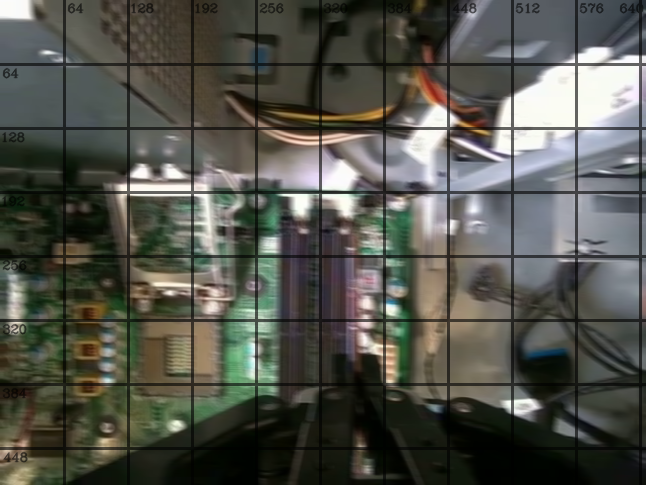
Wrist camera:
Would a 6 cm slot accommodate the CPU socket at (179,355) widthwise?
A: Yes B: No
A
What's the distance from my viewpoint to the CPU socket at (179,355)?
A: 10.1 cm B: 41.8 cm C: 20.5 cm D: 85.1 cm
C
